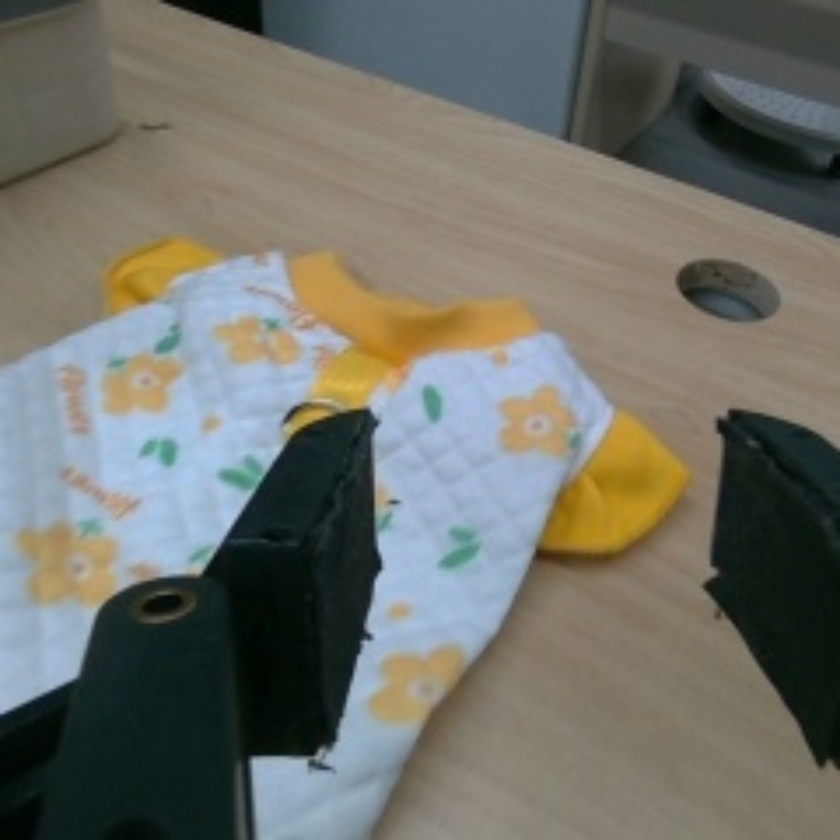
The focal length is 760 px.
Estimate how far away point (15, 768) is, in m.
0.062
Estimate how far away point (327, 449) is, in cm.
9.1
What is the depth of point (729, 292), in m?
0.356
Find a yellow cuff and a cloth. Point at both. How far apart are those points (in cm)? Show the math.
Yellow cuff: pixel (621, 498), depth: about 25.1 cm
Cloth: pixel (57, 484), depth: about 23.1 cm
Offset in the image plane: about 17.6 cm
Depth offset = 25.1 - 23.1 = 2.0 cm
Distance = sqrt(offset in the image plane^2 + depth offset^2) = sqrt(17.6^2 + 2.0^2) = 17.7 cm
